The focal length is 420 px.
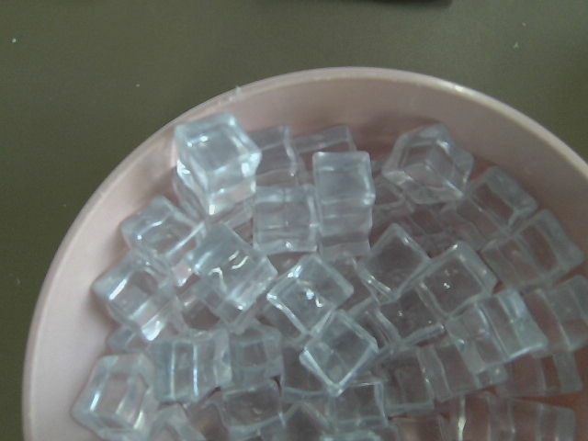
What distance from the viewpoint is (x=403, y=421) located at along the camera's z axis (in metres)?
0.176

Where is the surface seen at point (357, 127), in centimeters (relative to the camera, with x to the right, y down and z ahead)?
(2.2, -3.3, 15.0)

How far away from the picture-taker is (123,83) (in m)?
0.234

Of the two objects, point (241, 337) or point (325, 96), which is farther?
point (241, 337)

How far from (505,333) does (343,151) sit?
9.2cm

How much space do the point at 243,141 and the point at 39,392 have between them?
0.344 ft

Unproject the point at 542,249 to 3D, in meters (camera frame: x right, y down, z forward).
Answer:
(0.087, 0.011, 0.149)

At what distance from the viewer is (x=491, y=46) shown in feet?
0.769

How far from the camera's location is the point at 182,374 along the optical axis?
0.162m

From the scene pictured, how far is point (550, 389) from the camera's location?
0.158 m

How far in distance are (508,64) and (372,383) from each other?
18.5 cm

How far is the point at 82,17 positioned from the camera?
0.776 ft

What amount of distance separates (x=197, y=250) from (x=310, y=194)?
47mm

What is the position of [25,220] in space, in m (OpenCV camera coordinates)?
(-0.146, 0.000, 0.229)

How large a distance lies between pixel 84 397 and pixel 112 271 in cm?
4.6

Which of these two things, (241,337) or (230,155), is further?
(241,337)

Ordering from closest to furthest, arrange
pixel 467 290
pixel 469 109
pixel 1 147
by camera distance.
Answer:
pixel 469 109, pixel 467 290, pixel 1 147

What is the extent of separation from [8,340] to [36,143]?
10.6cm

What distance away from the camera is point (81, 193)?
0.230 metres

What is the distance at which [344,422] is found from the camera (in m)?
0.175

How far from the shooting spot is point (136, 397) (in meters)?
0.155

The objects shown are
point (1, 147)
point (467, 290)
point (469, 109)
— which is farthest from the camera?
point (1, 147)

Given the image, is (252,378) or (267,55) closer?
(252,378)
